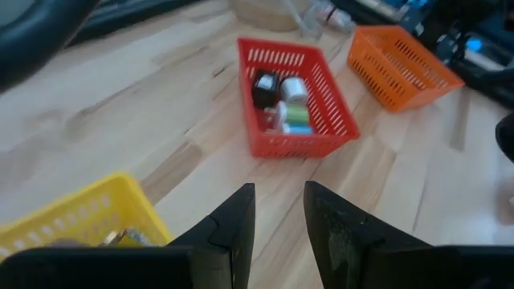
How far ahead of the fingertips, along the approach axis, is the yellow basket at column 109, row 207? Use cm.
6
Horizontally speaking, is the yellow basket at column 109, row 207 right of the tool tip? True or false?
false
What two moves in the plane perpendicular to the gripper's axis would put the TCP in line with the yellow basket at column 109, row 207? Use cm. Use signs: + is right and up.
[-12, -5]
